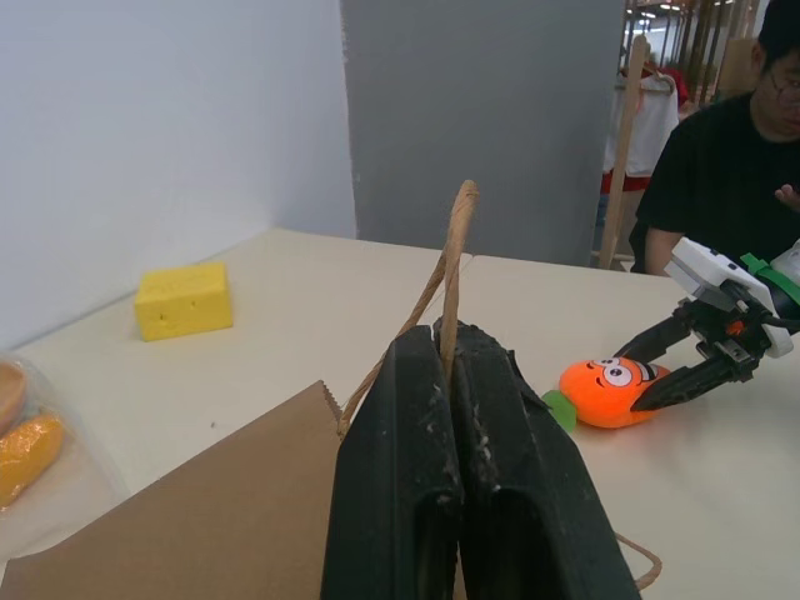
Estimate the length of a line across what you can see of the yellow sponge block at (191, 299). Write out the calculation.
True size ≈ 10.6 cm
Opposite edges: (135, 308), (229, 294)
Size in the image = √((229 - 135)² + (308 - 294)²) = 95 px
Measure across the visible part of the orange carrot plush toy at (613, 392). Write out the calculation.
True size ≈ 5.4 cm
Opposite edges: (613, 359), (613, 428)
Size in the image = 428 - 359 = 69 px
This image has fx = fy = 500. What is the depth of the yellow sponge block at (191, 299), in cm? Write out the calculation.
Distance = focal length · true size / size in the image = 500 · 10.6 / 95 = 55.8 cm
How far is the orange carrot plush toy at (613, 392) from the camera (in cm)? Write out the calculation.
Distance = focal length · true size / size in the image = 500 · 5.4 / 69 = 39.1 cm
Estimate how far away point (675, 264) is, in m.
0.37
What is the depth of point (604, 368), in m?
0.39
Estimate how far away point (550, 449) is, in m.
0.06
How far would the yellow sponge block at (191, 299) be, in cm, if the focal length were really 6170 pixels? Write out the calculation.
Distance = focal length · true size / size in the image = 6170 · 10.6 / 95 = 688.4 cm
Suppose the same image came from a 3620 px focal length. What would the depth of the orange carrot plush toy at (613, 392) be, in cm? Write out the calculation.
Distance = focal length · true size / size in the image = 3620 · 5.4 / 69 = 283.3 cm
